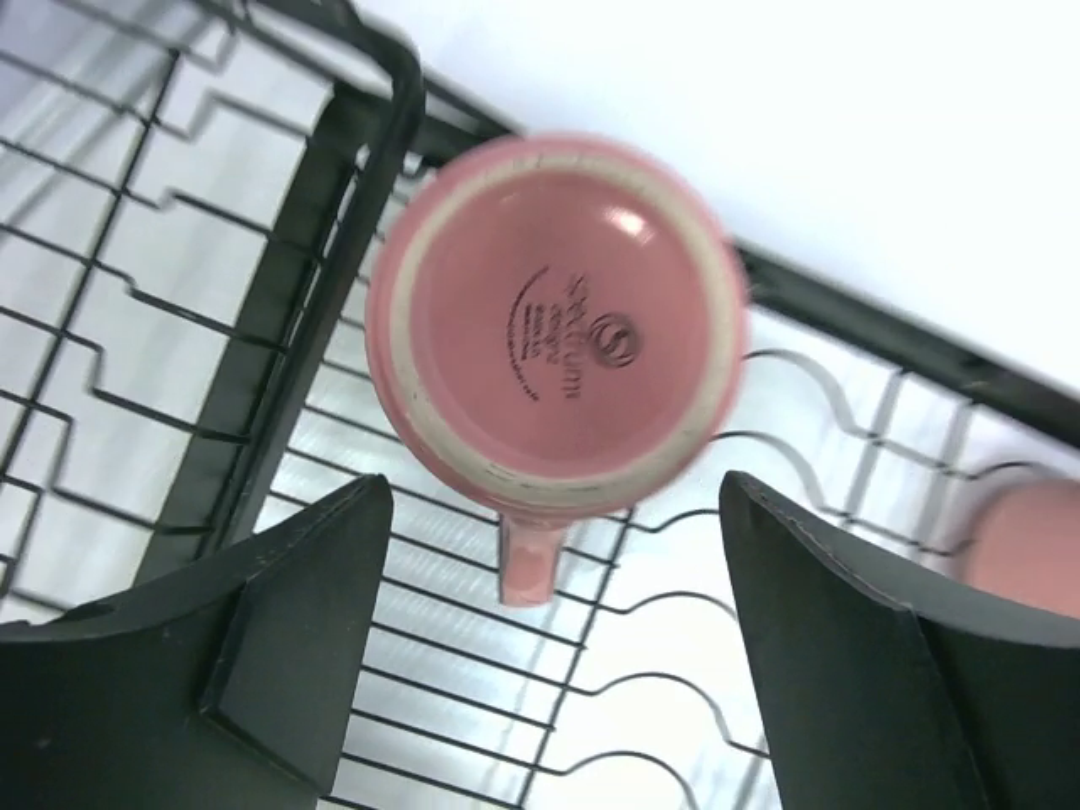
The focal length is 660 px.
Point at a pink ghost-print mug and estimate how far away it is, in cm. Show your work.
Pixel: (557, 296)
Edge pixels: (420, 457), (693, 193)
Size in pixels = √((693 − 420)² + (457 − 193)²) = 380 px
Physical size ≈ 8.1 cm
Depth = focal length × physical size ÷ size in pixels = 660 × 8.1 ÷ 380 = 14.1 cm
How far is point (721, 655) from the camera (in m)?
0.271
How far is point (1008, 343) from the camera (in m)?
0.305
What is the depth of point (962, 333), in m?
0.302
